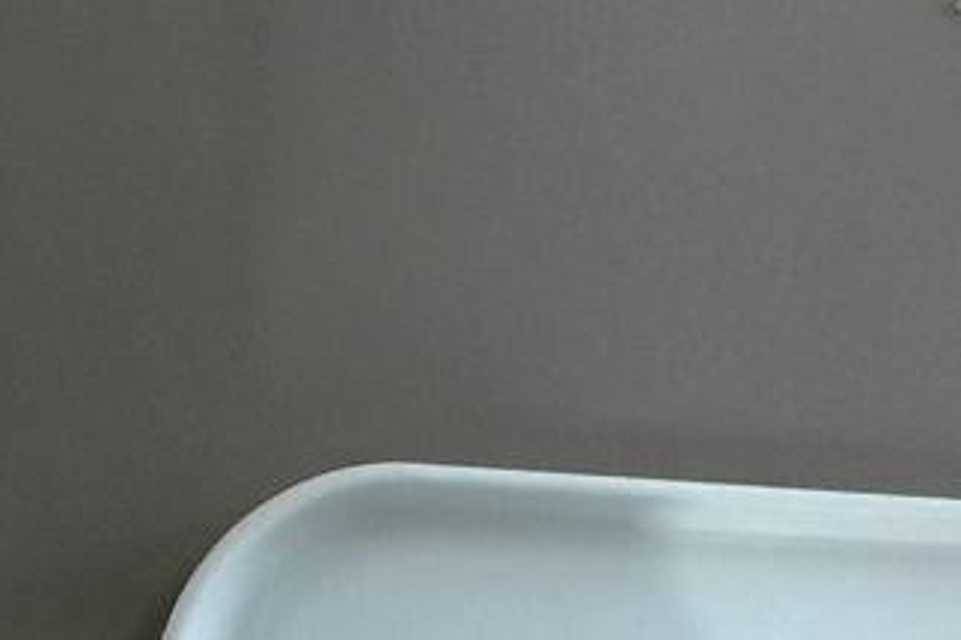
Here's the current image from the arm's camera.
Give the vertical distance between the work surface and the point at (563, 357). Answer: 0.0 centimeters
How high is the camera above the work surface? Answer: 21.8 centimeters
